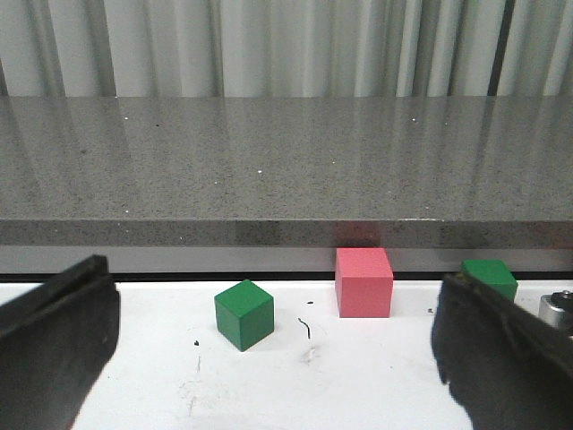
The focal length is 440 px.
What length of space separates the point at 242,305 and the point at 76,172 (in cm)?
37.9

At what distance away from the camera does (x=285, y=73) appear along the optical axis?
1.10 metres

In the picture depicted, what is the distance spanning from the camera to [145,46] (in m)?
1.07

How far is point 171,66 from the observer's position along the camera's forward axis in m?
1.09

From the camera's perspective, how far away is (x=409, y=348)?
0.48 metres

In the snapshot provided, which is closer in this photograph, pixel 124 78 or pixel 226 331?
pixel 226 331

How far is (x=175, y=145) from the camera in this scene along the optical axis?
30.96 inches

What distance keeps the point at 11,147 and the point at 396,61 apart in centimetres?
84.4

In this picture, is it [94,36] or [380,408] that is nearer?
[380,408]

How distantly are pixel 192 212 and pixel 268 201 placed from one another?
102 millimetres

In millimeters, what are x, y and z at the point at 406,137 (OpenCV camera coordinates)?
(220, -107, 816)

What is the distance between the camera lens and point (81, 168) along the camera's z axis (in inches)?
27.29

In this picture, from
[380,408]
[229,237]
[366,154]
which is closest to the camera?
[380,408]

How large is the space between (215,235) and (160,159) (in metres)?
0.23

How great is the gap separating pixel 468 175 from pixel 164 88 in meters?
0.78

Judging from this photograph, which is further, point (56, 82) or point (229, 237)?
point (56, 82)

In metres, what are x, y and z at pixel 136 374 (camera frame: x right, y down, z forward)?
(-0.154, 0.183, 0.454)

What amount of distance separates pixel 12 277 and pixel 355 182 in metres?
0.49

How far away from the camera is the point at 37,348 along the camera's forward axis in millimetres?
71

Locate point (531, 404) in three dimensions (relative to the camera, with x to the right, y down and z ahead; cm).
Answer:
(4.0, 3.4, 7.2)

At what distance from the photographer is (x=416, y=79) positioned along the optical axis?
110.2 centimetres

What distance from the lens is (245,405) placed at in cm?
41.9

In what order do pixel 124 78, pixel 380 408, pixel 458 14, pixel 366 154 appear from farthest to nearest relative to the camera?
pixel 124 78
pixel 458 14
pixel 366 154
pixel 380 408
